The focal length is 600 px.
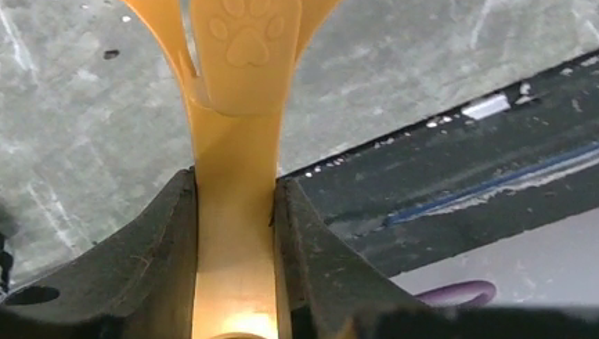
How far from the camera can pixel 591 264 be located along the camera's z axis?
401 mm

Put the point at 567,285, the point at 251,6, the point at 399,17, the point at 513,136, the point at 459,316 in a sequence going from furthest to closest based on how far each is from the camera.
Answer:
1. the point at 567,285
2. the point at 513,136
3. the point at 399,17
4. the point at 251,6
5. the point at 459,316

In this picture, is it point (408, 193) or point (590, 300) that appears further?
point (590, 300)

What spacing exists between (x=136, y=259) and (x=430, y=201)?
0.256m

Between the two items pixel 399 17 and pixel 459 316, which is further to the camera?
pixel 399 17

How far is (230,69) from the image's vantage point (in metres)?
0.118

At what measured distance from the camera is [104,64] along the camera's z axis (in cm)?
23.4

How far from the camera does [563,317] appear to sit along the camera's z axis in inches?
1.43

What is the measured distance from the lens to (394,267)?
1.239 feet

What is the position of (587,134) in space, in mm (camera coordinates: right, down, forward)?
(140, -17, 299)

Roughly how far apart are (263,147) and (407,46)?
0.135 metres

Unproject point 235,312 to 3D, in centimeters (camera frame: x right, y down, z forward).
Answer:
(-1.5, 3.3, 14.3)

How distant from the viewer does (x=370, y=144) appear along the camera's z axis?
290 mm

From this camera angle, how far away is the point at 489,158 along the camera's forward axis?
1.005 ft

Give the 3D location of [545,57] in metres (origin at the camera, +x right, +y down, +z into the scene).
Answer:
(0.105, -0.048, 0.258)

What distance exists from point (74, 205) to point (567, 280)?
1.047 ft

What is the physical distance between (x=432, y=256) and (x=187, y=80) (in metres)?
0.281

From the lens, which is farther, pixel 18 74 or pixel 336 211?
pixel 336 211

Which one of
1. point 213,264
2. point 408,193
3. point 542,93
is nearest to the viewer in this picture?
point 213,264

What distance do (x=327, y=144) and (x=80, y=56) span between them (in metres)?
0.120

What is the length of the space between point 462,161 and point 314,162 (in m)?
0.075

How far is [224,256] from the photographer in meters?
0.137

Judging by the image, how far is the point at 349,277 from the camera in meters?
0.086
